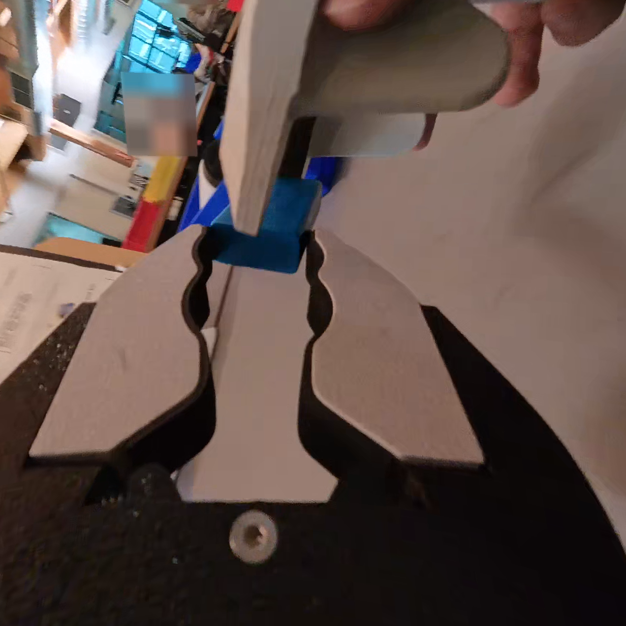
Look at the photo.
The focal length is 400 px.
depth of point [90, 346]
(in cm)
Maybe 7.6 cm.
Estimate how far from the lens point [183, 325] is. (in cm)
Close to 8.4 cm.
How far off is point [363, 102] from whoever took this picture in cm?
Somewhere near 8.7 cm.
